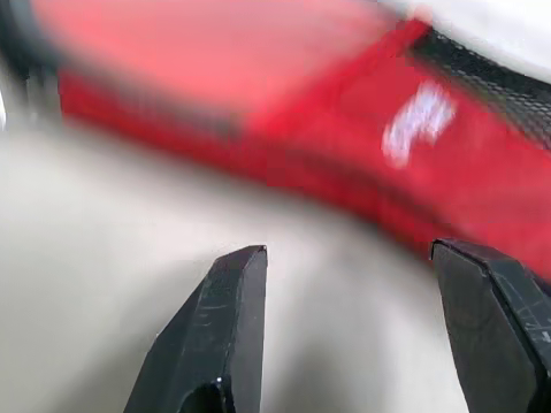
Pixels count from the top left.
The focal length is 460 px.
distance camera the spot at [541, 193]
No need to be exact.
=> Approximately 6 inches
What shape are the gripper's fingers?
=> They are angular and wedge-like, narrowing toward the tips.
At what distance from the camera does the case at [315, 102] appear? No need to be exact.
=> Approximately 6 inches
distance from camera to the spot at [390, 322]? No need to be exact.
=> Approximately 5 inches
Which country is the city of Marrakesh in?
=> Morocco
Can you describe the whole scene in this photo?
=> Two dark gripper fingers reach in from the bottom of the view over a plain, pale surface. Behind them is a blurry red item with a white mark on it and a patch of black mesh.
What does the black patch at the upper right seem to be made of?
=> It seems to be made of mesh fabric.
